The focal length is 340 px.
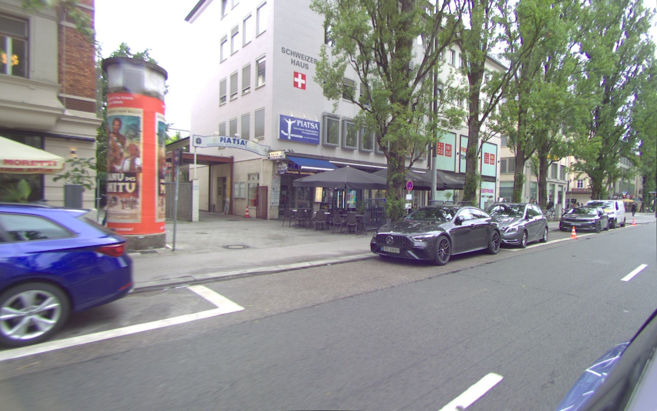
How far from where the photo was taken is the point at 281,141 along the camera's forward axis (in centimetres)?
1978

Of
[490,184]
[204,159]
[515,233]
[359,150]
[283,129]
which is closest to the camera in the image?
[515,233]

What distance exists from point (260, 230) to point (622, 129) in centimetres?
4685

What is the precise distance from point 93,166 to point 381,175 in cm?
1337

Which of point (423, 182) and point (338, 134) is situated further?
point (338, 134)

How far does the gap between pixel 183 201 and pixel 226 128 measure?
813cm

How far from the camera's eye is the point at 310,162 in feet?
60.0

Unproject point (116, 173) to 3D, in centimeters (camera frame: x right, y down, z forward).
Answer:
(-524, -68, 859)

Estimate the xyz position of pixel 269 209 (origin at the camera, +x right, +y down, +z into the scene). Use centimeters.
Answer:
(-311, 45, 1953)

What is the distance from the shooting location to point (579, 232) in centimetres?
1725

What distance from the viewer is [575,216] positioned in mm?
18907

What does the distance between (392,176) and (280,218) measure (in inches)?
302

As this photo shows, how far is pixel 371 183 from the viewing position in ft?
50.6

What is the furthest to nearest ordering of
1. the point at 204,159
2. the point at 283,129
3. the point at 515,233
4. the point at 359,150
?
the point at 359,150 > the point at 204,159 > the point at 283,129 > the point at 515,233

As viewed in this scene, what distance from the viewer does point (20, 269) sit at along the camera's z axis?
3390mm

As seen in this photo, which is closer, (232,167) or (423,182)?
(423,182)

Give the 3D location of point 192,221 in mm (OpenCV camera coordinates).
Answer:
(-6499, 943, 16741)

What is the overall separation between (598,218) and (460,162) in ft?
50.5

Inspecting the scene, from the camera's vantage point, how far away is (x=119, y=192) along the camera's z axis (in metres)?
8.55

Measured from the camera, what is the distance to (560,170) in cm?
5309

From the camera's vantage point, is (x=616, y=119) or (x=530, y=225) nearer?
(x=530, y=225)

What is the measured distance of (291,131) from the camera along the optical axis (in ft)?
65.7

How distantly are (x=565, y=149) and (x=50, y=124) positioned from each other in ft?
98.0
